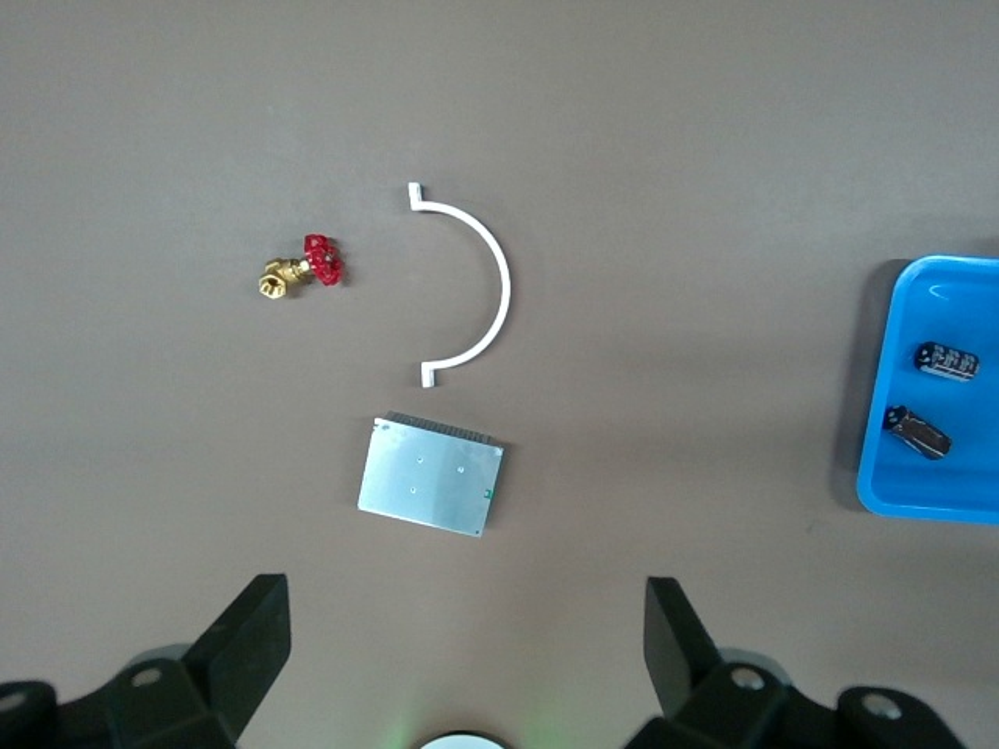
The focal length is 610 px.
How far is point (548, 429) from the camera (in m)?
0.633
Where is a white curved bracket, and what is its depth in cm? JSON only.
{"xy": [417, 203], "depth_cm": 57.5}
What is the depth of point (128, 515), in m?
0.658
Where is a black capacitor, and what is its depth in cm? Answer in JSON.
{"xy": [913, 429], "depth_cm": 59.9}
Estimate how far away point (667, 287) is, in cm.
60.5
